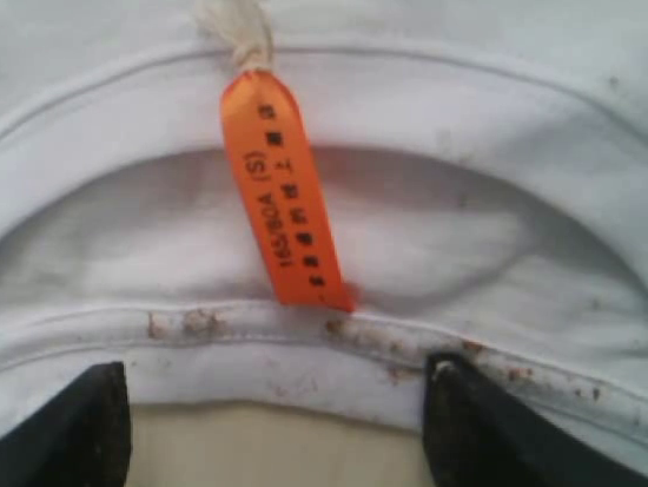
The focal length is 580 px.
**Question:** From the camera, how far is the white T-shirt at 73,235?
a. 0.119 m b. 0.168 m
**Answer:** a

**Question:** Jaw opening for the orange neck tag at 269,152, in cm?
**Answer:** 1.4 cm

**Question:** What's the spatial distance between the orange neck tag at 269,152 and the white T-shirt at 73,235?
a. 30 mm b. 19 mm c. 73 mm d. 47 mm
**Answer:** d

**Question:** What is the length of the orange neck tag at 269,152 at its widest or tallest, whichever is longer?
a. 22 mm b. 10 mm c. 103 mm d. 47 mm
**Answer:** d

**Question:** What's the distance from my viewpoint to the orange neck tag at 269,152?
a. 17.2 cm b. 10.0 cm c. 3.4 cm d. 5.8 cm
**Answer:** b

